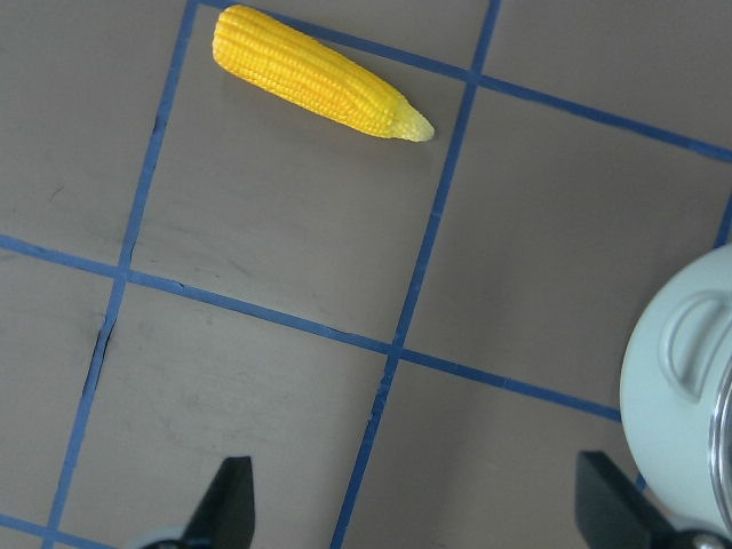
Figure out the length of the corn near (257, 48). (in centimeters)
It's about 18.1 cm long.
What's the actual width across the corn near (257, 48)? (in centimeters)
4.7 cm or so.
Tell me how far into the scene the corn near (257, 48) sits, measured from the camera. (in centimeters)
About 39.2 cm.
